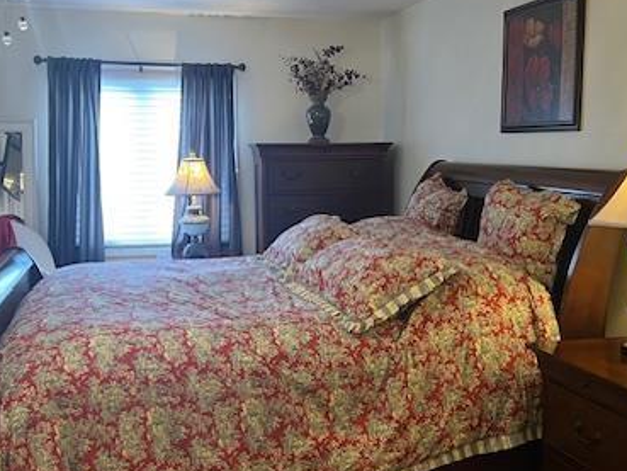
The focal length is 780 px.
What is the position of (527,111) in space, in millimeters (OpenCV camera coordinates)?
(1031, -597, 3718)

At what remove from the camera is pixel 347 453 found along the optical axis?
2.67m

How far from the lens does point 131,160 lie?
548 cm

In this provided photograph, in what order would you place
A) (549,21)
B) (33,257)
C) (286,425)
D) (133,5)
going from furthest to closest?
(133,5), (33,257), (549,21), (286,425)

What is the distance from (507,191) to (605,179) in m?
0.49

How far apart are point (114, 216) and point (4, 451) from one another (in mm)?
3228

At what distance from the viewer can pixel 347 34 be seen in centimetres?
569

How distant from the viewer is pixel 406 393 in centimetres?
273

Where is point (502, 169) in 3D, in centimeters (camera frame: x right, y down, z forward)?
(92, -32, 377)

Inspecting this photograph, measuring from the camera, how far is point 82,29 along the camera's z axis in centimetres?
532

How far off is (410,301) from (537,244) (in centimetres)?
65

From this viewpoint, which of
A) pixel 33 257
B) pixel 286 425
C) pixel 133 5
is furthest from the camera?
pixel 133 5

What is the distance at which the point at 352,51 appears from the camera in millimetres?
5707

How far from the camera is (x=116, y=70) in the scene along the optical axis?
5.38 m

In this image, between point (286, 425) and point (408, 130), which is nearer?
point (286, 425)

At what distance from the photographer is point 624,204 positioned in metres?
2.50

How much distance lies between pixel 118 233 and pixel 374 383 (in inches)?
129

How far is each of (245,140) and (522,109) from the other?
2.39 meters

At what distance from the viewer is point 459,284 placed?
2.84m

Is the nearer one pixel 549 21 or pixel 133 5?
pixel 549 21

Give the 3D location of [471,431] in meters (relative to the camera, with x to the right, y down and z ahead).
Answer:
(0.57, 0.70, 2.79)

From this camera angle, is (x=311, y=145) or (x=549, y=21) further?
(x=311, y=145)

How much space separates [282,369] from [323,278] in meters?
0.60
